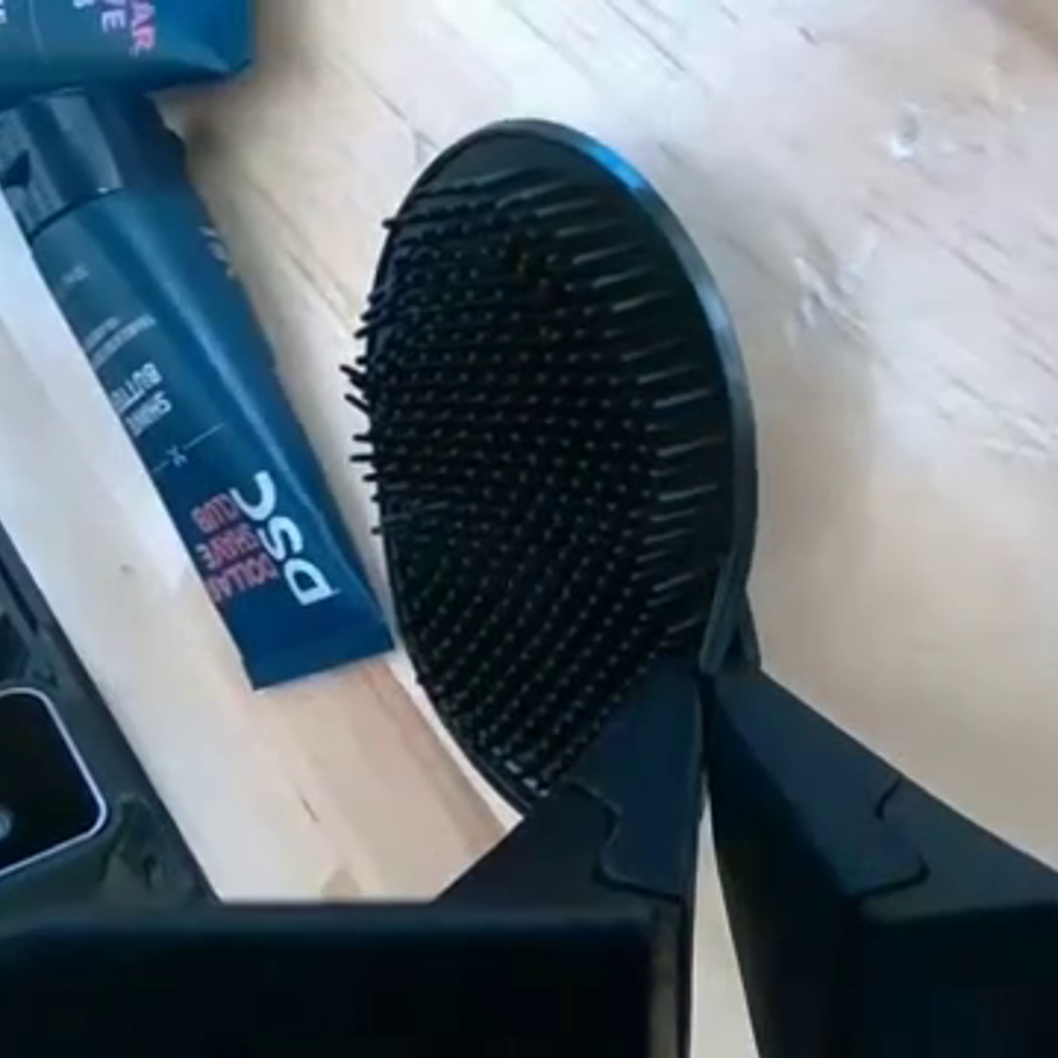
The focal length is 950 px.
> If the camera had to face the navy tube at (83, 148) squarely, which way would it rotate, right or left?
left
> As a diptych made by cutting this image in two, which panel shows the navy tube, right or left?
left
